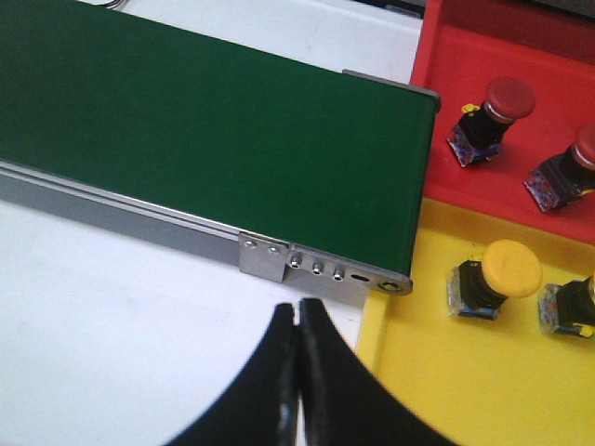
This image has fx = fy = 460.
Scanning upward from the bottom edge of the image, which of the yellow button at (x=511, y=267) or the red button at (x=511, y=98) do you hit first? the yellow button
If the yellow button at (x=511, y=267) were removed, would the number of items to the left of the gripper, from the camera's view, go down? no
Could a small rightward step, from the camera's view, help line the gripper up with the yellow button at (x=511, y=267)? yes
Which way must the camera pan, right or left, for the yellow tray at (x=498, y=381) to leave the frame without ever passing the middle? left
